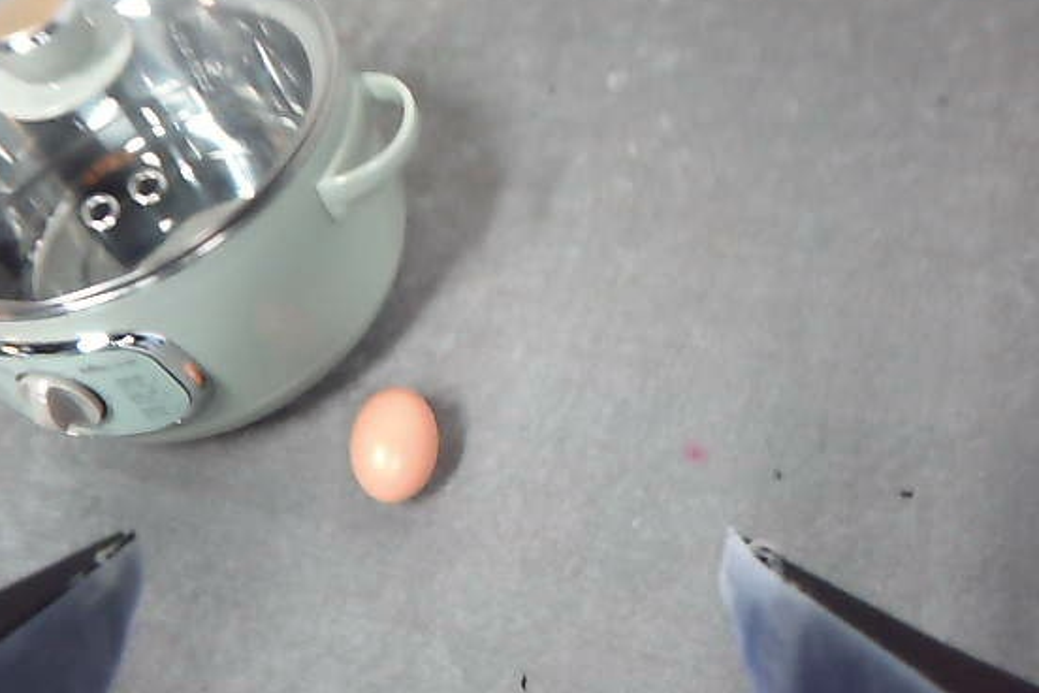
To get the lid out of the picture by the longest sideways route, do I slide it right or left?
Right.
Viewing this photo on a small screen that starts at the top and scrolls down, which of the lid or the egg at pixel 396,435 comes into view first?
The lid.
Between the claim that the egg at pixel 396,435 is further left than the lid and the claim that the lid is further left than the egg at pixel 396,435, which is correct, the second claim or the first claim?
The second claim.
